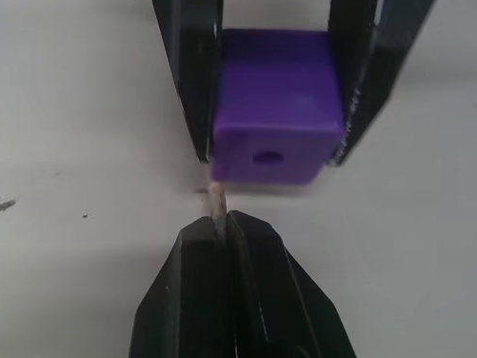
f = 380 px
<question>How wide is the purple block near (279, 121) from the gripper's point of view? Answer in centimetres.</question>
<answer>Looks like 2.6 centimetres.</answer>
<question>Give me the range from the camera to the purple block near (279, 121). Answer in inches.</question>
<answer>About 3.1 inches from the camera.</answer>
